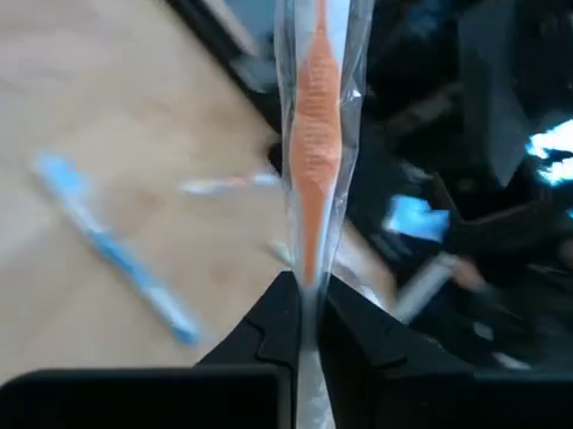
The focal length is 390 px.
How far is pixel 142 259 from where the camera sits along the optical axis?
31.8 centimetres

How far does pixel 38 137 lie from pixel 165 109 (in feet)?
0.529

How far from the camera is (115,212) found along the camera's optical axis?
0.318 meters

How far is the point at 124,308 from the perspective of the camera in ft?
0.937

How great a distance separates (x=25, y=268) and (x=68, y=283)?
0.029 meters

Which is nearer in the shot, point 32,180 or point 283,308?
point 283,308

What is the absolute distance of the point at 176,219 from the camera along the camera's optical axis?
367mm

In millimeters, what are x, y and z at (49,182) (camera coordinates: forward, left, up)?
(286, 181, 24)

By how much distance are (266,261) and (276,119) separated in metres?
0.256

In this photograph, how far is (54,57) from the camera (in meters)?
0.345

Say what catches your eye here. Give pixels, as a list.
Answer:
- orange toothbrush (315, 131)

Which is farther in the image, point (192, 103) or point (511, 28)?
point (192, 103)

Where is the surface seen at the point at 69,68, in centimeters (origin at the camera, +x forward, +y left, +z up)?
(35.4, 20.4, 13.8)

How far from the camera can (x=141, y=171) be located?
1.190ft

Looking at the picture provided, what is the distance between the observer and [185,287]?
1.109 ft

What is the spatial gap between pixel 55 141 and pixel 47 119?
0.021 metres

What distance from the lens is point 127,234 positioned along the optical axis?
12.52 inches

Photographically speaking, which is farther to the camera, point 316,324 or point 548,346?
point 548,346
